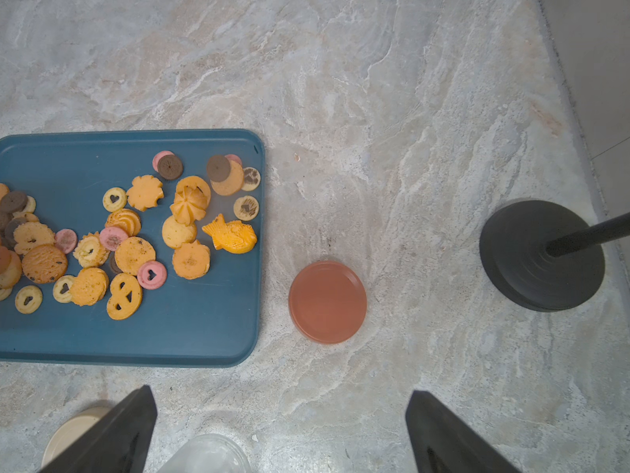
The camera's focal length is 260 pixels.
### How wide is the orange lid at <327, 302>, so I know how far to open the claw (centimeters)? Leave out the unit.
8.3

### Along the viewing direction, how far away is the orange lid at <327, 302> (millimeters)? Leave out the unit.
282

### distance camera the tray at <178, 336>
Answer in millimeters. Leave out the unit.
297

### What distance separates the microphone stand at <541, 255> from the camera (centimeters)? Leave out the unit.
27.9

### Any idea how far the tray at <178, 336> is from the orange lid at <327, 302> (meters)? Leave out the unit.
0.168

